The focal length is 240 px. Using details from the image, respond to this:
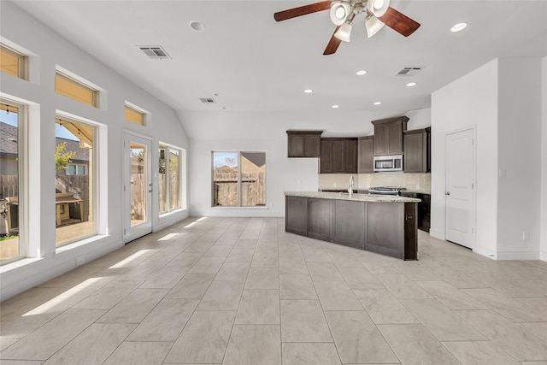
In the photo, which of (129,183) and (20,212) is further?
(129,183)

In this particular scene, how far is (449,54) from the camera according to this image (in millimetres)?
3436

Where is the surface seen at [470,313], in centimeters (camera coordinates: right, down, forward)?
(183, 121, 223)

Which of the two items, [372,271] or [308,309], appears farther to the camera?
[372,271]

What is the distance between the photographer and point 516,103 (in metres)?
3.64

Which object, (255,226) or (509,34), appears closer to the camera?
(509,34)

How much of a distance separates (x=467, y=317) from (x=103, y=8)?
15.3ft

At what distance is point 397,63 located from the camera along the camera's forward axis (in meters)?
3.74

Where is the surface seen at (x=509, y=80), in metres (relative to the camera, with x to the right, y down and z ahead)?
(3.57, -1.54, 3.63)

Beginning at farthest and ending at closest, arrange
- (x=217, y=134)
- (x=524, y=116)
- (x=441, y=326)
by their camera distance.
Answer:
(x=217, y=134) → (x=524, y=116) → (x=441, y=326)

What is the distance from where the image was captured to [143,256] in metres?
3.86

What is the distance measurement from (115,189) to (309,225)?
368cm

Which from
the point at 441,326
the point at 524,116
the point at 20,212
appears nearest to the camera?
the point at 441,326

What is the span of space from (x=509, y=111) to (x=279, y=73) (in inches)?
142

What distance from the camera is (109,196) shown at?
4004mm

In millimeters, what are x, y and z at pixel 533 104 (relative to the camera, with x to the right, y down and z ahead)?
(3955, -1182, 3650)

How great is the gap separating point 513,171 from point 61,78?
6675 mm

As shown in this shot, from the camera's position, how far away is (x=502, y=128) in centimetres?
365

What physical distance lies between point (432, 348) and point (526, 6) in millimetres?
3426

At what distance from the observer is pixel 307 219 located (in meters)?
5.09

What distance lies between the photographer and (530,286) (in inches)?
110

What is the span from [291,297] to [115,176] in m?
3.59

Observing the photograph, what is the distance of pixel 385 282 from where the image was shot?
114 inches
